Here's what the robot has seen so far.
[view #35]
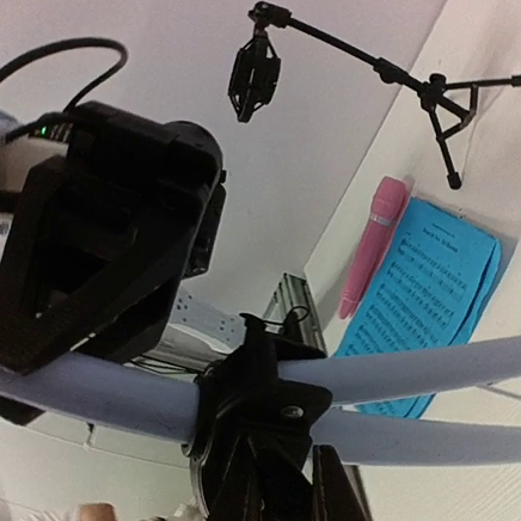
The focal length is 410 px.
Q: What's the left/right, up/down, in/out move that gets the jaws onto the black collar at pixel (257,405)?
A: left 0.3in, up 0.4in, forward 0.5in
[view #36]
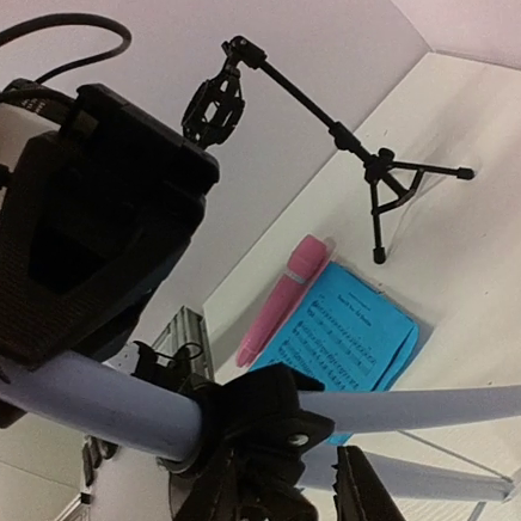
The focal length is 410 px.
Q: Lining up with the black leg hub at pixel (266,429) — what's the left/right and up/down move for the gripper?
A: left 0.2in, up 0.2in
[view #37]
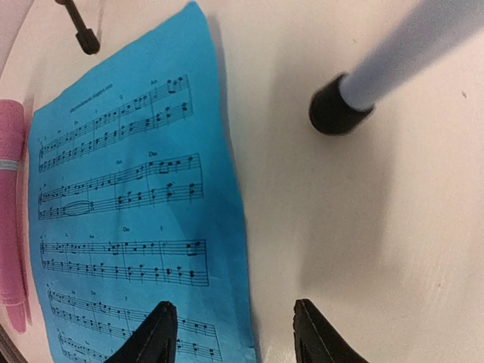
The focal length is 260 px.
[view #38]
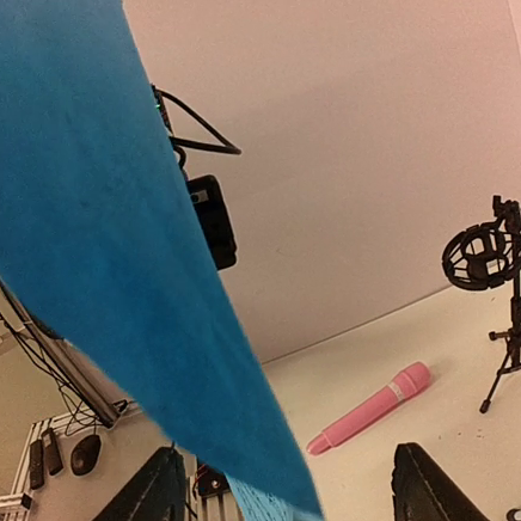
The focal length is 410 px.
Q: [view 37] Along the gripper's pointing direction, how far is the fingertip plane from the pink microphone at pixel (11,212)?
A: ~3.6in
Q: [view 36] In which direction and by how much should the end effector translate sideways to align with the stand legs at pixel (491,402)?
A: right 2.9in
